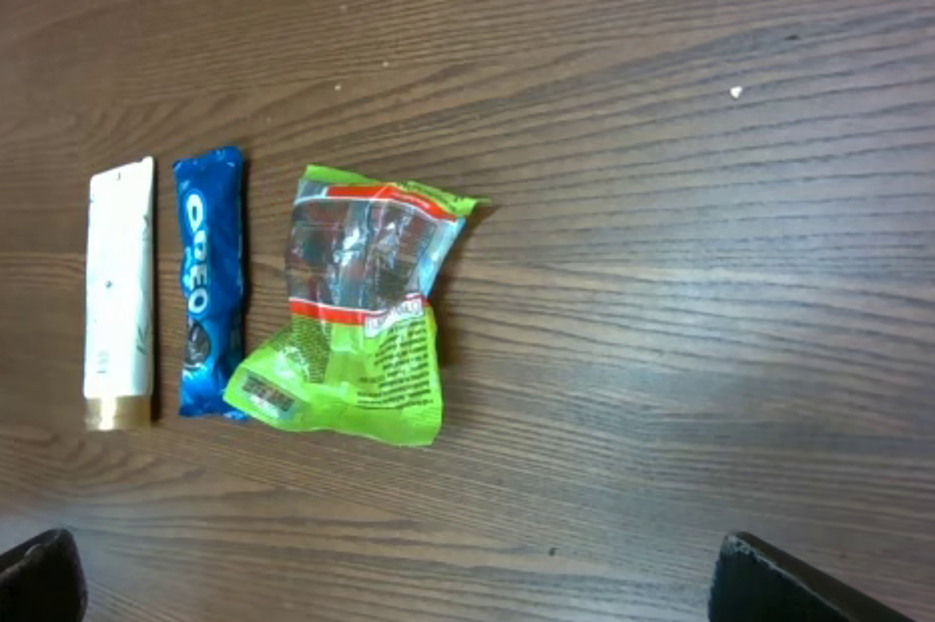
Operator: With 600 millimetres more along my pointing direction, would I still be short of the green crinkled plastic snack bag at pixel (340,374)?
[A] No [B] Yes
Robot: A
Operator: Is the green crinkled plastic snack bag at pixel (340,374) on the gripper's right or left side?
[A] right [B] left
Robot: B
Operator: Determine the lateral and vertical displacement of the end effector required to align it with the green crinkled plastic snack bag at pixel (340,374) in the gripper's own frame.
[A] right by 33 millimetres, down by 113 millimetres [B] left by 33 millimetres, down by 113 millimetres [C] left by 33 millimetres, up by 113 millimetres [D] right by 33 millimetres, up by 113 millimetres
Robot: B
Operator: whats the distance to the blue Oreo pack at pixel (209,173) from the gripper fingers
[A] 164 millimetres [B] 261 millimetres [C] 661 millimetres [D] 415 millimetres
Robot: D
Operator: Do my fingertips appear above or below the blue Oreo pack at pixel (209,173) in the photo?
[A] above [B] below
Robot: B
